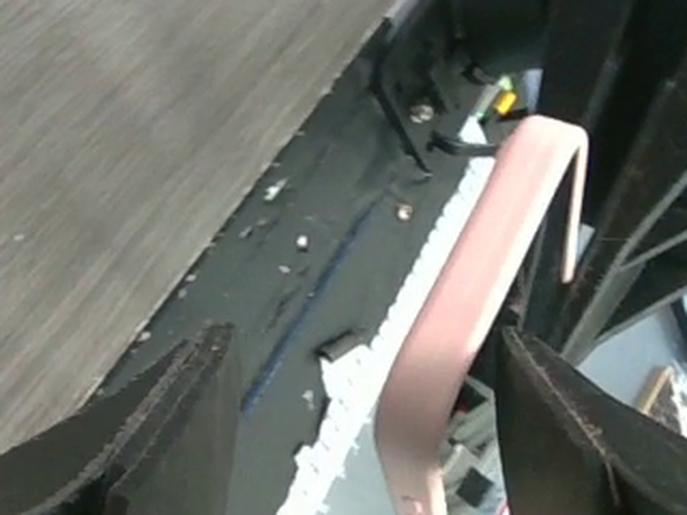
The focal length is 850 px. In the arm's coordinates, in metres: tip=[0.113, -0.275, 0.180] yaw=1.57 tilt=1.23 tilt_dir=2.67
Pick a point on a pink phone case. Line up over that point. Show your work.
Pink phone case: at (471, 290)
Spot straight below the gripper: (365, 339)
Error right in the picture: about 0.001 m
Error up in the picture: about 0.008 m
Picture right, in the arm's axes = (cos(yaw), sin(yaw)) = (cos(1.57), sin(1.57)) = (0.001, 1.000)
Picture up, in the arm's axes = (-sin(yaw), cos(yaw)) = (-1.000, 0.001)
Move = error right * picture right + error up * picture up = 0.001 * (0.001, 1.000) + 0.008 * (-1.000, 0.001) = (-0.008, 0.001) m
Goal = tip + move = (0.113, -0.275) + (-0.008, 0.001) = (0.105, -0.274) m
Length of the move = sqrt((-0.008)^2 + 0.001^2) = 0.008 m
Lined up before moving (within 0.02 m)? 0.008 < 0.02, so yes
